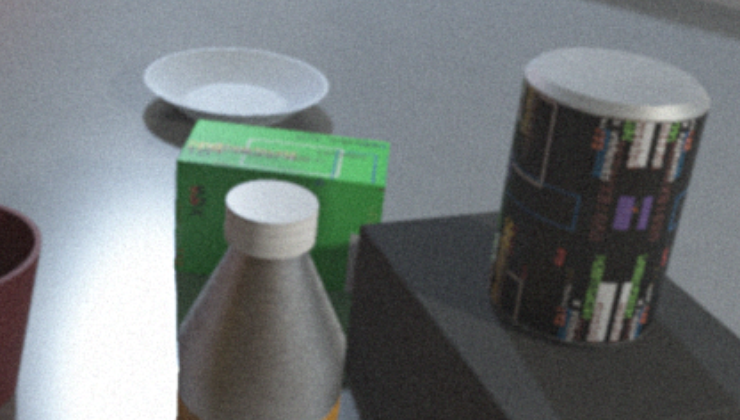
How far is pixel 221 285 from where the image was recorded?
0.345m

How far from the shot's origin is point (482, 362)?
42.9 centimetres

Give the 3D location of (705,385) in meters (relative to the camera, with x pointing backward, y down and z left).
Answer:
(-0.432, 0.070, -0.135)

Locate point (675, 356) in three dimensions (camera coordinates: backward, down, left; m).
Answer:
(-0.448, 0.061, -0.128)

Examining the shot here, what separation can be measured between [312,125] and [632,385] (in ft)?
1.545

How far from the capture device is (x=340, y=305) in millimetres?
619

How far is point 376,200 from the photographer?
0.601m

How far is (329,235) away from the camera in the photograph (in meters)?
0.613

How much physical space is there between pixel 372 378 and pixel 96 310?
0.169m

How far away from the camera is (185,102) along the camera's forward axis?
85.5cm

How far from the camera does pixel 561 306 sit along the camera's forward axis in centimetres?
43.5

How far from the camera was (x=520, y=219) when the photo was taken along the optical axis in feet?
1.427

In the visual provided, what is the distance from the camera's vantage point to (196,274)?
2.069 feet

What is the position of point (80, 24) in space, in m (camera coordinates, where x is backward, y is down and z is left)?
(-1.014, -0.184, 0.286)
